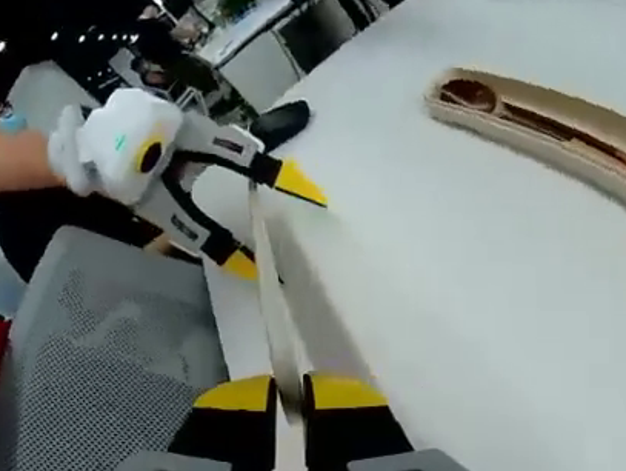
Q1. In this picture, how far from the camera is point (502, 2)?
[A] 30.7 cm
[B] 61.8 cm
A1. A

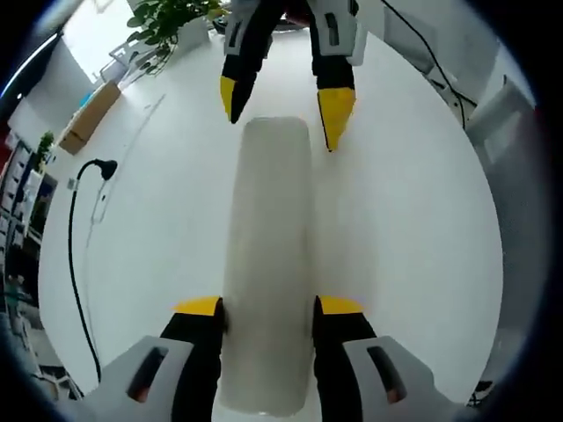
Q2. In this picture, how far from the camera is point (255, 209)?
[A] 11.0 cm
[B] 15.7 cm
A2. A

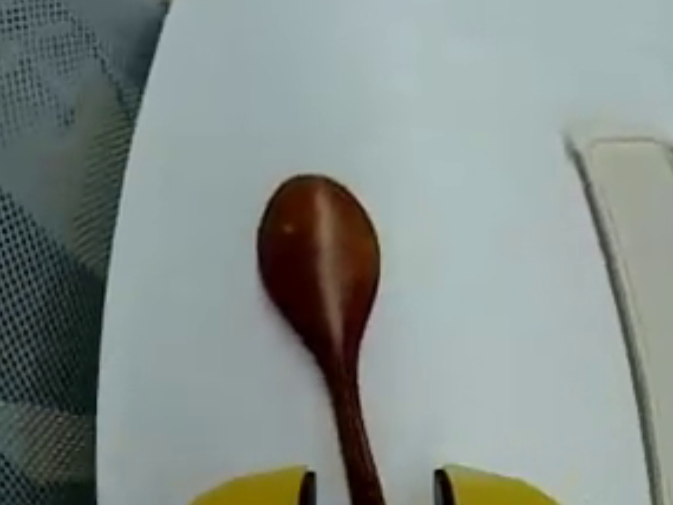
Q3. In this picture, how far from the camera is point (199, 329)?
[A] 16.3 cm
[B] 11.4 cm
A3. A

